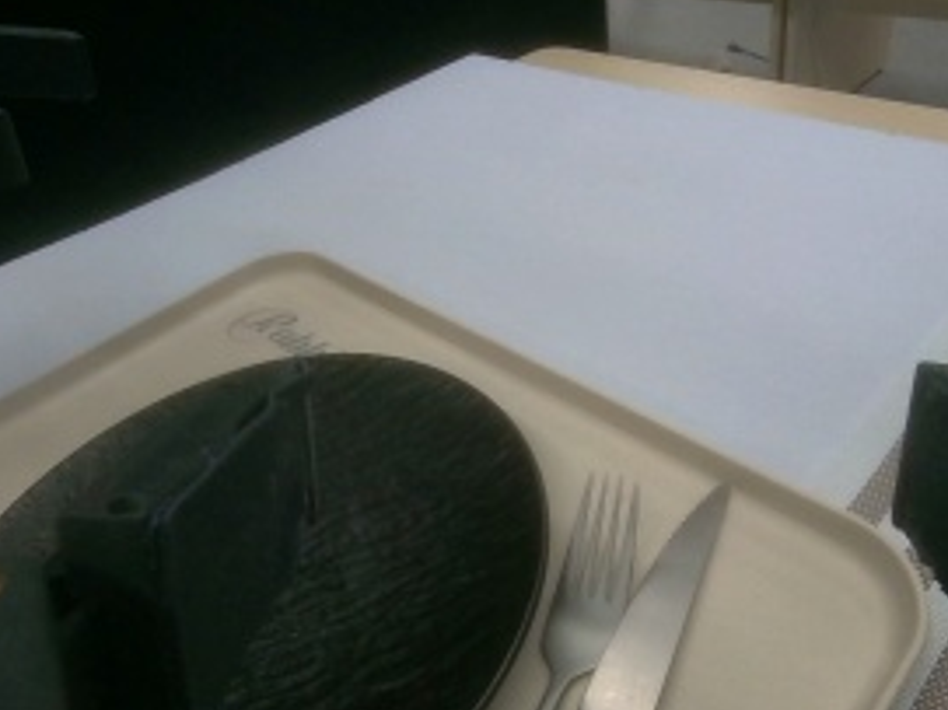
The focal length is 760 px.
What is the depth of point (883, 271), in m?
0.373
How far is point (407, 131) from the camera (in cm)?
58.1
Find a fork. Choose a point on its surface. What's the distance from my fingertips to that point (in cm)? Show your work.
Where the fingertips would meet: pixel (594, 390), depth ≈ 11.2 cm
Fork: pixel (582, 585), depth ≈ 25.0 cm
Forward = object depth - fingertip depth = 25.0 - 11.2 = 13.8 cm
Right of the fingertips ≈ 0.7 cm
Down from the fingertips ≈ 7.2 cm
Straight-line distance = √(forward² + right² + down²) = √(13.8² + 0.7² + 7.2²) = 15.6 cm
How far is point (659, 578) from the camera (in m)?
0.247
